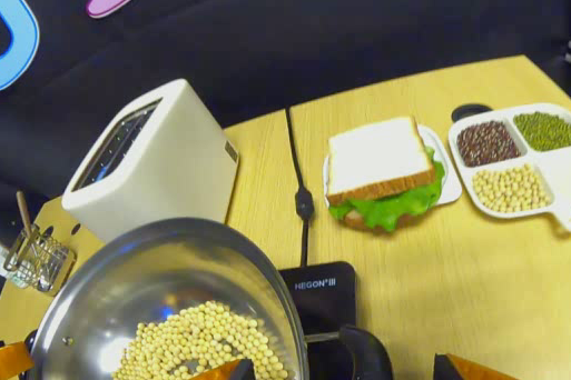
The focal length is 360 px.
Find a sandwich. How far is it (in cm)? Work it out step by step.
Position in the image: (384, 167)
Opposite edges: (326, 194), (435, 160)
Apparent span = sqrt((435 - 326)^2 + (194 - 160)^2) = 114 px
Actual span ≈ 10.6 cm
Distance = focal length * actual span / apparent span = 360 * 10.6 / 114 = 33.5 cm
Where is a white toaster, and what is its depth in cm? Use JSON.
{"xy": [156, 172], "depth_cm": 31.6}
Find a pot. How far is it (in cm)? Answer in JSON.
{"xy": [181, 261], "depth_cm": 26.6}
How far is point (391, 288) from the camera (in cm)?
29.6
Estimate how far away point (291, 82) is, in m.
0.665
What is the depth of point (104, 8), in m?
0.448
